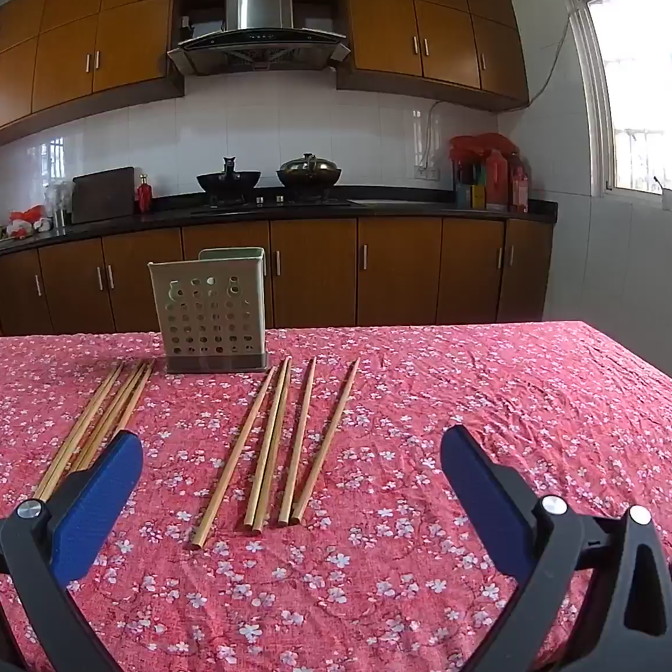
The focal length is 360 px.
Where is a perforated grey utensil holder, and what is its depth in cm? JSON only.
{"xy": [210, 300], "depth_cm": 39.6}
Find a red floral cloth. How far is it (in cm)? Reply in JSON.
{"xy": [368, 602], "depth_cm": 16.1}
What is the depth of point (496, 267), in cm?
157.1
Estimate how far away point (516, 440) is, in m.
0.279
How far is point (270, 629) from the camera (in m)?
0.146
